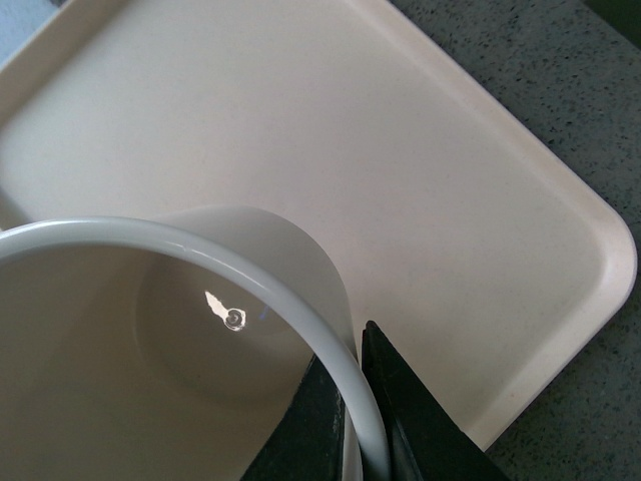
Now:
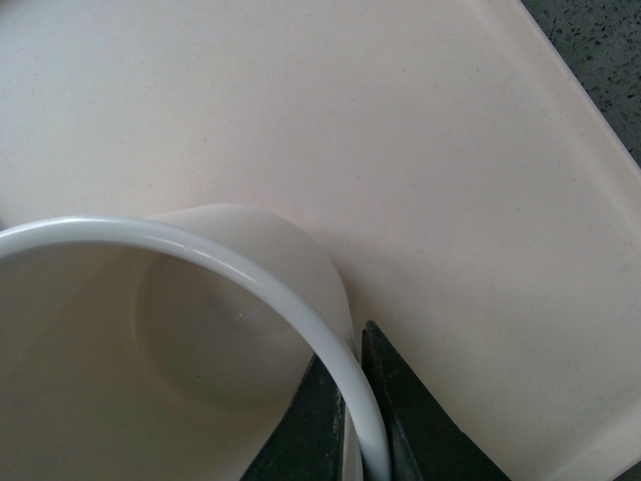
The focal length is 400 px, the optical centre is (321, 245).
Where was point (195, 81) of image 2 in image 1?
[190, 121]
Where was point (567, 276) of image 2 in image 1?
[496, 221]
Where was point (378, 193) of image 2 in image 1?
[339, 182]
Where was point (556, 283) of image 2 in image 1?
[489, 228]
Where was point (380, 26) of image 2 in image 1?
[321, 59]
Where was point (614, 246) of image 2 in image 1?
[528, 193]
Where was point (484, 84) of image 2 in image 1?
[406, 88]
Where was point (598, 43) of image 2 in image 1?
[486, 46]
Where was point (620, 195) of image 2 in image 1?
[524, 154]
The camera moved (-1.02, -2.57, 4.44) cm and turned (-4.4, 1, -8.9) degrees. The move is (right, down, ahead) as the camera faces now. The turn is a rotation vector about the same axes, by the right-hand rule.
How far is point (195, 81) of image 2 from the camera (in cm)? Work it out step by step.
In image 1: (190, 121)
Lens distortion: small
With the camera's turn undone = (190, 121) rotated by (4.4, -1, 8.9) degrees = (202, 65)
Shift in y = 65 - 81 = -16 px
Pixels from centre = 65 - 245 = -180 px
Depth = (focal length * move down - pixels from centre * move ahead) / shift = (400 * (-2.57) - (-180) * 4.44) / (-16) = (-1028 - (-799.2)) / (-16) = -228.8 / (-16) = 14.3 cm
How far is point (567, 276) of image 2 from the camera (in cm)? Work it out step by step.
In image 1: (496, 221)
Lens distortion: small
With the camera's turn undone = (496, 221) rotated by (4.4, -1, 8.9) degrees = (493, 217)
Shift in x = 493 - 567 = -74 px
Pixels from centre = 493 - 321 = 172 px
Depth = (focal length * move right - pixels from centre * move ahead) / shift = (400 * (-1.02) - 172 * 4.44) / (-74) = (-408 - 763.68) / (-74) = -1171.68 / (-74) = 15.8 cm
